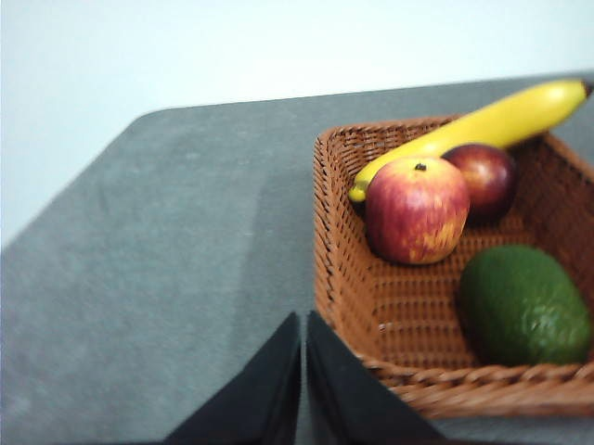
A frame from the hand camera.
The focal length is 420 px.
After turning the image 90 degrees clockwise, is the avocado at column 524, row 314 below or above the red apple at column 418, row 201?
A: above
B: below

B

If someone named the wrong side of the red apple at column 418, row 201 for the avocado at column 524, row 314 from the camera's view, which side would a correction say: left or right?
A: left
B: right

B

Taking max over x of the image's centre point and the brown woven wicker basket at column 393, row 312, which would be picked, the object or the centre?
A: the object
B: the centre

A

